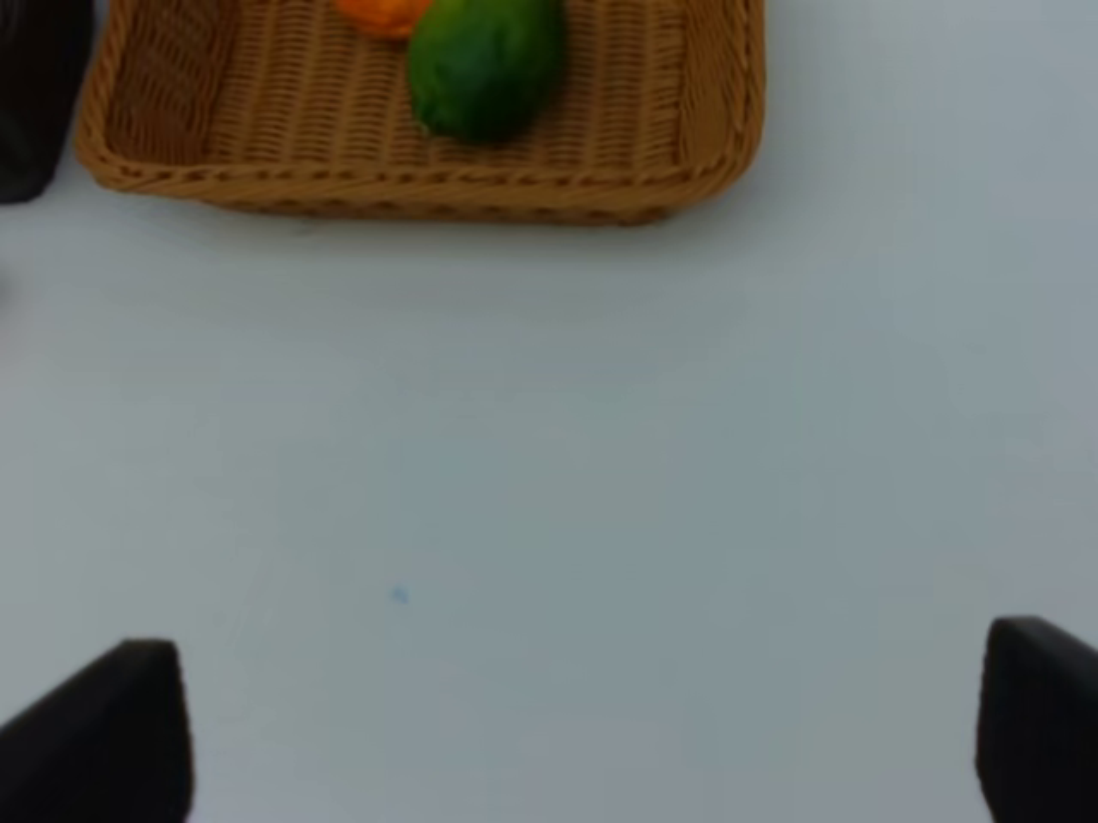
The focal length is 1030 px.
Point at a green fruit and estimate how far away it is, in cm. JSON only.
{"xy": [486, 59], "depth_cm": 45.0}
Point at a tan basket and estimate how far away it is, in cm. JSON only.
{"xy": [237, 103], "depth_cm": 52.5}
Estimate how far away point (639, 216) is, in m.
0.474
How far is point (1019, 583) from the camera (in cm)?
41.0
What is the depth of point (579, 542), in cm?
43.1
